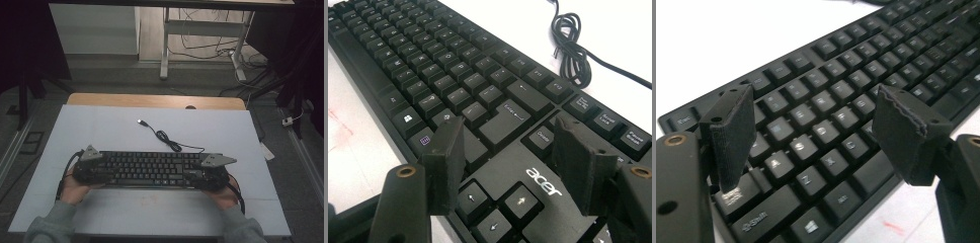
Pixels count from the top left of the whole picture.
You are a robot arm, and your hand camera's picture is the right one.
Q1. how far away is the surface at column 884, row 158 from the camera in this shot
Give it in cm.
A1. 14.7cm

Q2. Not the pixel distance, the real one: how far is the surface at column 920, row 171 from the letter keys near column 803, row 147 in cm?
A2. 7.3cm

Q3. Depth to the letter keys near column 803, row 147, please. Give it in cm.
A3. 13.9cm

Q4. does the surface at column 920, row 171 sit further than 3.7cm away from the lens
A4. Yes

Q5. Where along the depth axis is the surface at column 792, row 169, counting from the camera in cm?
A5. 13.1cm

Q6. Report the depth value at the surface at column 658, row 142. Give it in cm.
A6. 6.8cm

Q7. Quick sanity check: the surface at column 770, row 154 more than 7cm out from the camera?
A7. Yes

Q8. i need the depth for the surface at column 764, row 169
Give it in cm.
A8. 13.1cm

